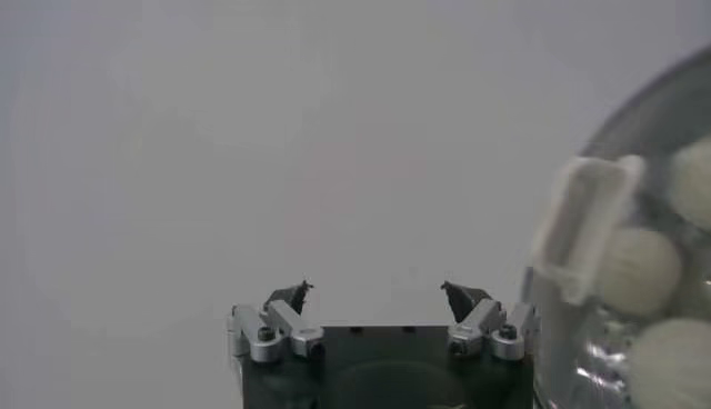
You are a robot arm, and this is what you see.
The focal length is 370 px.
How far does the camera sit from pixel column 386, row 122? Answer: 566mm
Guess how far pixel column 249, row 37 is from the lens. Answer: 577mm
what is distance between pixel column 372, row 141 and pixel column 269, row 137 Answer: 161mm
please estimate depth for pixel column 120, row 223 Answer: 566mm
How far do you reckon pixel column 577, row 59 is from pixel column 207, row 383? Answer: 756mm
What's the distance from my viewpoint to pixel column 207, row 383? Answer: 563mm
